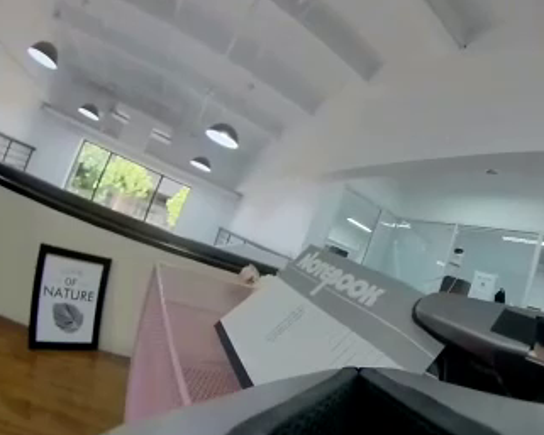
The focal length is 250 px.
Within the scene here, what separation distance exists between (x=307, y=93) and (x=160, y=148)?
10.832 ft

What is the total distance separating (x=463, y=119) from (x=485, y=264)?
6.971ft

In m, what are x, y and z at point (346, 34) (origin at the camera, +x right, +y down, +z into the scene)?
(0.743, -2.226, 2.681)

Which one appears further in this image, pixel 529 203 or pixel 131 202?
pixel 131 202

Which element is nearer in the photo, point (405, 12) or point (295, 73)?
point (405, 12)

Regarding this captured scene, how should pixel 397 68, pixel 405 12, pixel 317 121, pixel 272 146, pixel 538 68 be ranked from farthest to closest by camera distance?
pixel 272 146, pixel 317 121, pixel 397 68, pixel 405 12, pixel 538 68

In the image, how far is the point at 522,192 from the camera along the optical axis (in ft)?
7.378

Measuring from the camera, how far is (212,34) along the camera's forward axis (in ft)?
11.336

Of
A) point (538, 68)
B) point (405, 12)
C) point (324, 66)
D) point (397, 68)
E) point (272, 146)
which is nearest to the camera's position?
point (538, 68)

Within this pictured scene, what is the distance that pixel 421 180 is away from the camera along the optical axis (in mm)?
3655

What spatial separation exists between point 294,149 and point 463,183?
275.5cm

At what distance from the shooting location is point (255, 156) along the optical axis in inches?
230.91

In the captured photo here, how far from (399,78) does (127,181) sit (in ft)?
17.409

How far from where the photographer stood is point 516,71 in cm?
122.0

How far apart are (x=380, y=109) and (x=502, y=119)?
1512 millimetres

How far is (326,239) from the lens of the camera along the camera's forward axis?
11.517 ft

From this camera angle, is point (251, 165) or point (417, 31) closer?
point (417, 31)

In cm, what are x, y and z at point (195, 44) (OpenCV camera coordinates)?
(-127.7, -257.5, 367.8)

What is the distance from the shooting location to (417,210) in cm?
369.4

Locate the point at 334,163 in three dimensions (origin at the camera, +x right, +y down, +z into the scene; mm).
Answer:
(727, -665, 3009)

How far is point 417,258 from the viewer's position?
133.95 inches

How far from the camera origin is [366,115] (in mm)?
2792

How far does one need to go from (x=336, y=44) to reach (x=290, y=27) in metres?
0.615
